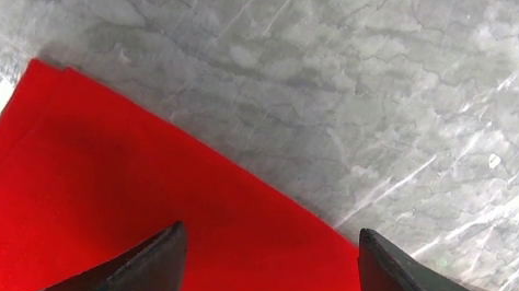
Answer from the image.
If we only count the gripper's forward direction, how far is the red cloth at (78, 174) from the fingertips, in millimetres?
7 mm
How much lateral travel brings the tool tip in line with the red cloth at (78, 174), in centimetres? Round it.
Left: 6 cm
